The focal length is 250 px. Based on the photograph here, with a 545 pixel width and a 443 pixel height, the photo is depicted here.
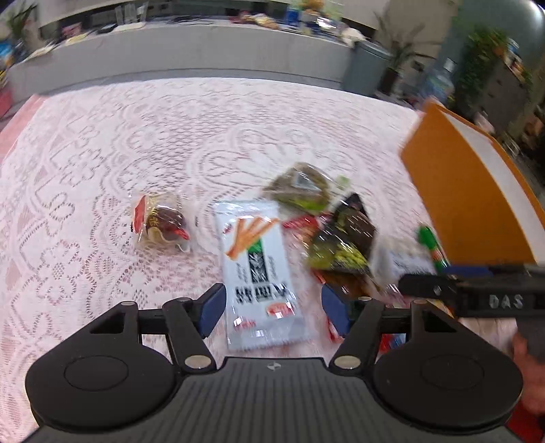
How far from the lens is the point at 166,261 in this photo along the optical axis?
0.689 feet

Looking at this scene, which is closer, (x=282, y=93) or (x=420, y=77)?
(x=282, y=93)

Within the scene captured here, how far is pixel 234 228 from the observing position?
0.780 feet

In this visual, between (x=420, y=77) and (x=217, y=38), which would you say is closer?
(x=217, y=38)

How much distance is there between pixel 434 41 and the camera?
1.532 m

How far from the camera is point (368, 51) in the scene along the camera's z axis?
1282mm

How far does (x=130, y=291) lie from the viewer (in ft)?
0.612

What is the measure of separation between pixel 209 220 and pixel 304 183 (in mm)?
99

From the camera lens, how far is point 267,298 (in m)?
0.201

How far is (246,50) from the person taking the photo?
4.350 ft

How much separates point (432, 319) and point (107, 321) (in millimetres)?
122

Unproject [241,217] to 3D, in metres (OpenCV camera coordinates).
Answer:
(-0.031, -0.010, 0.248)

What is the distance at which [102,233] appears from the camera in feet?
0.684

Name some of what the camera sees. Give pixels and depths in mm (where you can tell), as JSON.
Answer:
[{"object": "grey counter", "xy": [204, 51], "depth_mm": 1262}, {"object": "brown snack", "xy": [160, 222], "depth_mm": 197}, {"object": "lace tablecloth", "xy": [136, 136]}]

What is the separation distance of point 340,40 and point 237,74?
0.790m

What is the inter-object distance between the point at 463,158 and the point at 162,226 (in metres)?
0.355

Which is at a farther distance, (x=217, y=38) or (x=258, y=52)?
(x=258, y=52)

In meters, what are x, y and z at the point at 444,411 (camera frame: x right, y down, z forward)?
(0.039, 0.042, 0.036)
